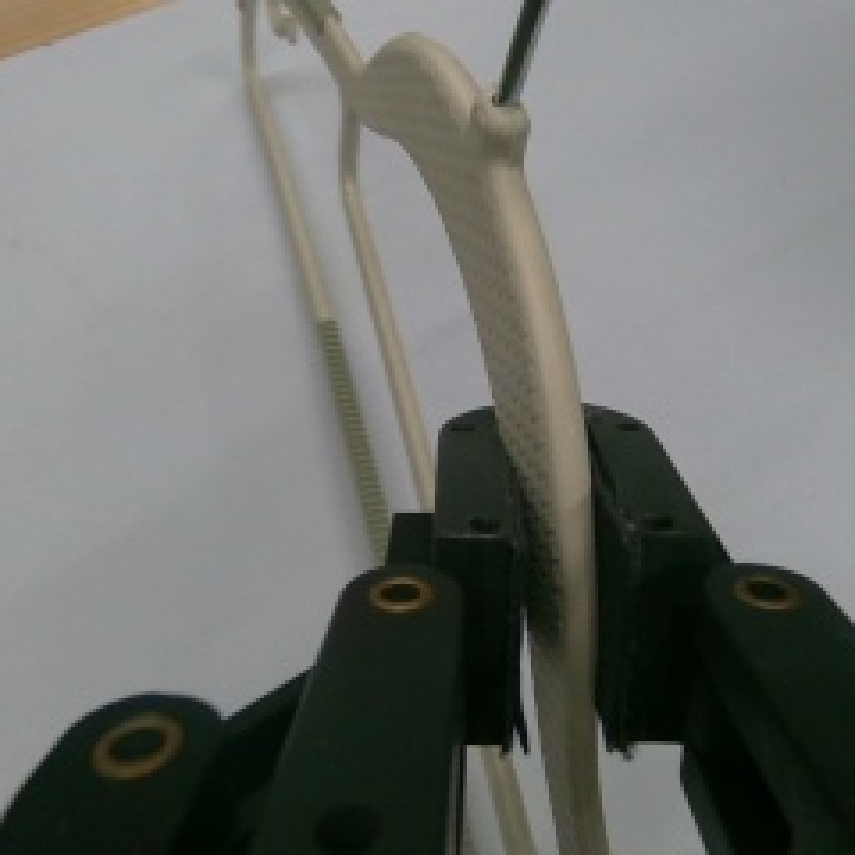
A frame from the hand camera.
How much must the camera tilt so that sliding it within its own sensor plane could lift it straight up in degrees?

~59°.

